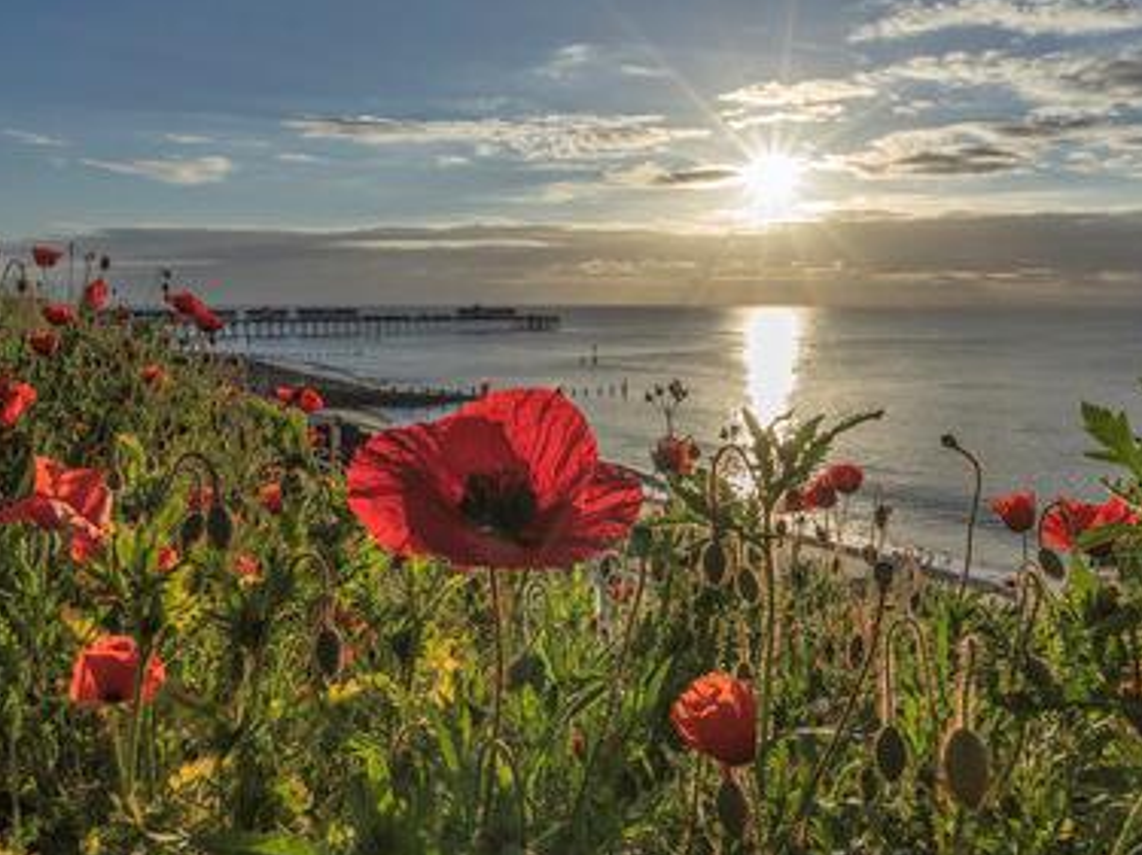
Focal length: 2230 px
What's the span of the red poppy at (x=494, y=485) along its longest direction?
(1) 85 mm
(2) 60 mm
(3) 120 mm
(1)
